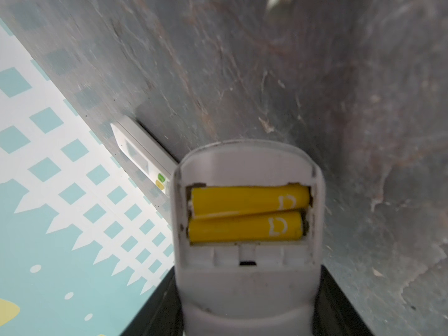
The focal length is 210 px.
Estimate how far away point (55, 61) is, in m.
0.22
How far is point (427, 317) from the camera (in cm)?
10.2
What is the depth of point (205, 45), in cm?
7.9
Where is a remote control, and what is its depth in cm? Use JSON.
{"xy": [246, 282], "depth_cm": 7.8}
